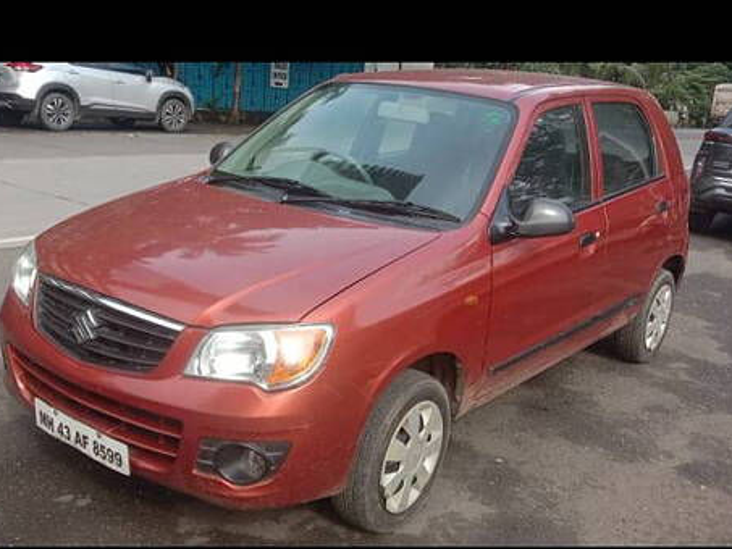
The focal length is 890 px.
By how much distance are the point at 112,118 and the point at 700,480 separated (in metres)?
14.3

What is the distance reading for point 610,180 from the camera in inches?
187

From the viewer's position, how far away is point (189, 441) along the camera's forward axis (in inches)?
114

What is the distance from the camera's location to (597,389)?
17.0ft

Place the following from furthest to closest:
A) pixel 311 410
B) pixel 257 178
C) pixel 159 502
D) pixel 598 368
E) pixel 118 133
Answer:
pixel 118 133
pixel 598 368
pixel 257 178
pixel 159 502
pixel 311 410

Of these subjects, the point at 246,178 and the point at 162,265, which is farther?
the point at 246,178

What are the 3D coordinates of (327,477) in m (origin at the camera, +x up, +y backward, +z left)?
(-0.70, -3.07, 0.13)

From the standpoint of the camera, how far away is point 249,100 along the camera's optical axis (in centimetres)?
2266

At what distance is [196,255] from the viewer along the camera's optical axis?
3273 mm

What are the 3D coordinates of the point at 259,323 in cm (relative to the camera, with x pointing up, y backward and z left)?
(-16, -291, 35)

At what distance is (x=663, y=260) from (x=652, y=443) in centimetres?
139

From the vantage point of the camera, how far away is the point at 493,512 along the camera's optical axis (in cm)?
366

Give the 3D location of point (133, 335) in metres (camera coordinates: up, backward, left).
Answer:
(-0.21, -3.03, 0.79)

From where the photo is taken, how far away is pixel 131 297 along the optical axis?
3.05 meters

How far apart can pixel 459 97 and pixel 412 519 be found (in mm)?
1966

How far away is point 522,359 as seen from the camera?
4111 millimetres

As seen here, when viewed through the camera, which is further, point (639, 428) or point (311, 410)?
point (639, 428)

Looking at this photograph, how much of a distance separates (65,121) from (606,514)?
13.6 m

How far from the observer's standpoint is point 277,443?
290cm

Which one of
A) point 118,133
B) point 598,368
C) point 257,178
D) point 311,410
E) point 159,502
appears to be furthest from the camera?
point 118,133

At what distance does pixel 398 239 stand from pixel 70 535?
5.34 feet

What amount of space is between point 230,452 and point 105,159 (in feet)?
33.8

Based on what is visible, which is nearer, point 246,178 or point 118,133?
point 246,178
